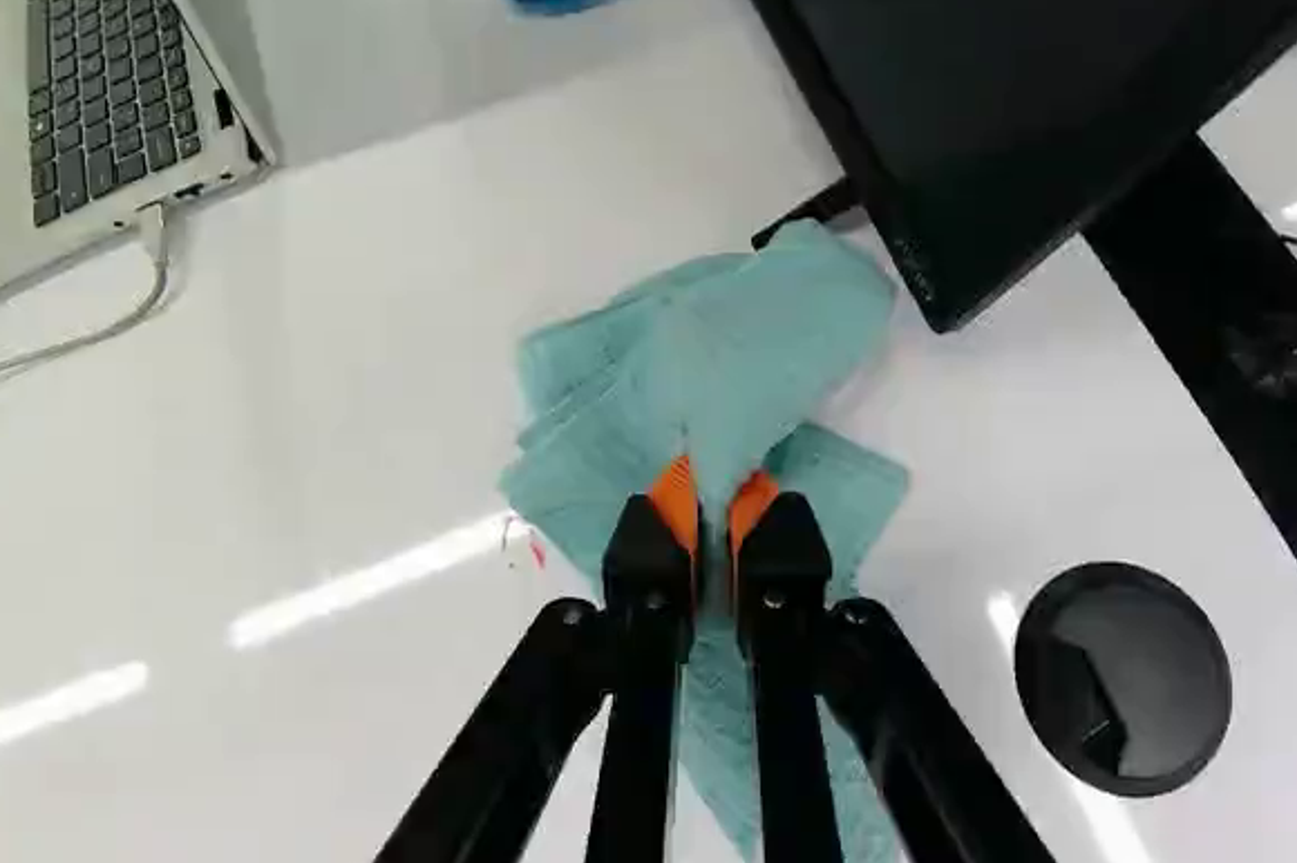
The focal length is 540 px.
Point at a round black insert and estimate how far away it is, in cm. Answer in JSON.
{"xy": [1123, 674], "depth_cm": 21.8}
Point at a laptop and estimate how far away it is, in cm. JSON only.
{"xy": [119, 92], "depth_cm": 29.4}
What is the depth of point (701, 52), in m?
0.307
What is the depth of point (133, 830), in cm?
21.0
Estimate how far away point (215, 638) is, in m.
0.230
